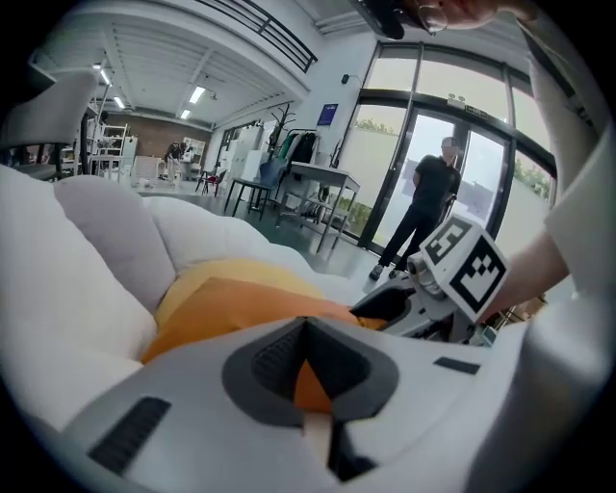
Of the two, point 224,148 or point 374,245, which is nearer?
point 374,245

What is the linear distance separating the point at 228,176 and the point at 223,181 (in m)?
0.78

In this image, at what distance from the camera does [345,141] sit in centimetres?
218.7

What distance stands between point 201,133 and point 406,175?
278.16 inches

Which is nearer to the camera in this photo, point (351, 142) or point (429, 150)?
point (429, 150)

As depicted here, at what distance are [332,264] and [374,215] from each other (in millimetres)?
1231

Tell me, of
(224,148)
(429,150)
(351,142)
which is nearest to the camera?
(429,150)

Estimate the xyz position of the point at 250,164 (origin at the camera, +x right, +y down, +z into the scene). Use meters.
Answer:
(-1.109, -1.608, 2.496)

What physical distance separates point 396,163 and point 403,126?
60.9 centimetres

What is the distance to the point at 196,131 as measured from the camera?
13.050 ft

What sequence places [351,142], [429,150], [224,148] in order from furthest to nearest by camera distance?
[224,148] > [351,142] > [429,150]

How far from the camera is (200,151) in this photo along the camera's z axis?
447.2cm

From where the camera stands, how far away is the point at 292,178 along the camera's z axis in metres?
1.56

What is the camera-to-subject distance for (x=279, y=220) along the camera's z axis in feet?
5.62

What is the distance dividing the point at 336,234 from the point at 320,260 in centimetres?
37.8

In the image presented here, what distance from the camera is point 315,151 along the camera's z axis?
193.0cm

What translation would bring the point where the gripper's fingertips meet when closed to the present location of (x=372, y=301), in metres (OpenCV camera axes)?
(0.081, 0.023, 0.075)

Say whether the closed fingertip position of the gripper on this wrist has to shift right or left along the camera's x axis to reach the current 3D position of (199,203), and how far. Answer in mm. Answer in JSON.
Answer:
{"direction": "left", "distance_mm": 1537}

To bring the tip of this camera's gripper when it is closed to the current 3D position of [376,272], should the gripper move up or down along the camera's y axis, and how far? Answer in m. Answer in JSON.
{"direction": "down", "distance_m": 0.200}

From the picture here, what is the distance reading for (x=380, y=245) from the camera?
208.1cm

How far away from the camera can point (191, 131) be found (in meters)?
3.81

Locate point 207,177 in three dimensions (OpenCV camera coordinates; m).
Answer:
(-2.855, -1.972, 3.427)

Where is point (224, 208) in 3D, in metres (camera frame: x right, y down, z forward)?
(-1.094, -0.507, 1.731)

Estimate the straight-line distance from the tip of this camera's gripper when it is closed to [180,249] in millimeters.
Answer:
430

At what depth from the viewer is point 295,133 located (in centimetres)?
214.0

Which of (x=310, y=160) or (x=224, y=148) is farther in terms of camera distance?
(x=224, y=148)

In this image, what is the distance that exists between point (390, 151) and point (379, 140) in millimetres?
276
